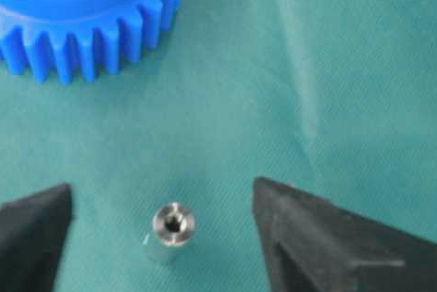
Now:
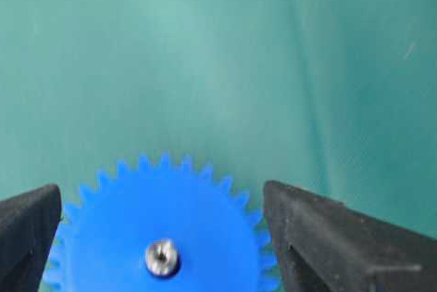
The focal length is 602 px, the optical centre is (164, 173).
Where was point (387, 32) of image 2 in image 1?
out of view
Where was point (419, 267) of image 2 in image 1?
on the gripper
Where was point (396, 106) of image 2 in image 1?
out of view
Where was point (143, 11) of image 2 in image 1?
out of view
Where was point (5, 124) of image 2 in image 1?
out of view
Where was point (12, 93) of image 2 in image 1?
out of view
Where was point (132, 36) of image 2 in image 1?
out of view
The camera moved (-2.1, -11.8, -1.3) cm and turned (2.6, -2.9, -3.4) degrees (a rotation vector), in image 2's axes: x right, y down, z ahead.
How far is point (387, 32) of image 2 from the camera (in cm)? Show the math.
Same point in image 1: out of view, so can't triangulate
Depth ≈ 29.2 cm
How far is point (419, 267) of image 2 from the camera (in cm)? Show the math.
Same point in image 1: it moves with the camera, so can't triangulate
Depth ≈ 9.0 cm
